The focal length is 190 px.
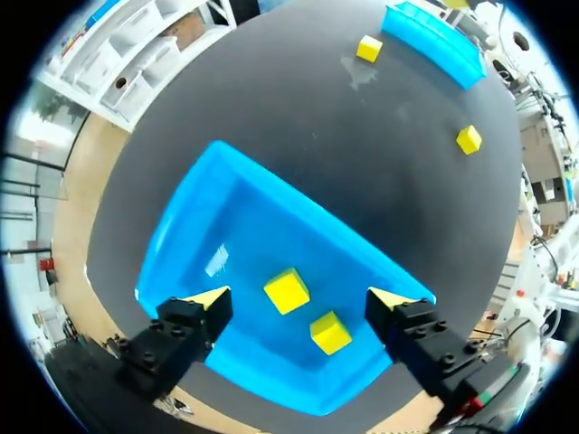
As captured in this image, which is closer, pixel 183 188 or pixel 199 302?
pixel 199 302

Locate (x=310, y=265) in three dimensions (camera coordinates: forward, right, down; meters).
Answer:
(0.193, 0.013, 0.046)

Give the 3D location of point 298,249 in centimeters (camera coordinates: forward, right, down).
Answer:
(19.3, 0.0, 2.9)

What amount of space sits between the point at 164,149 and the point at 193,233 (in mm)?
135

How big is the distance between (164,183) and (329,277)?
228 millimetres

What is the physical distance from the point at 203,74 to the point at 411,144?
12.50 inches

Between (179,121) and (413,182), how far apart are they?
1.031 ft

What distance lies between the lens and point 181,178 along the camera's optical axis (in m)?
0.194

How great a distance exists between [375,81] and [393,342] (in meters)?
0.294

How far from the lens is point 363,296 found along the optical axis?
190mm

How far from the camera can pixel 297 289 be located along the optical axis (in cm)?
16.0

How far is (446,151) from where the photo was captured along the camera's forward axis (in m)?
0.197

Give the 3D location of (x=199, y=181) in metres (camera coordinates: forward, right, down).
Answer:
(0.130, -0.076, -0.030)

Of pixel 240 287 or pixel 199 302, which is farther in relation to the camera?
pixel 240 287

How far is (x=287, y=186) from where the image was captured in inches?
4.84

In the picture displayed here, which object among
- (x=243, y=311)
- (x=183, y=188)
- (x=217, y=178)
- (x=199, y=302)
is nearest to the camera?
(x=199, y=302)

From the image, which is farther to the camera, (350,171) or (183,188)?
(350,171)

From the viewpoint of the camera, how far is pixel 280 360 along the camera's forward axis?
0.184m

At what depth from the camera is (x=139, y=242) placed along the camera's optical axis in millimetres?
190

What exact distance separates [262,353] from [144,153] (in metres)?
0.313

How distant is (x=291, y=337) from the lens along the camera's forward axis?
189 millimetres

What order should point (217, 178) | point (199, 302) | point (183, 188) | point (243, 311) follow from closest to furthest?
point (199, 302) < point (183, 188) < point (217, 178) < point (243, 311)

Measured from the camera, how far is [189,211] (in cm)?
14.2
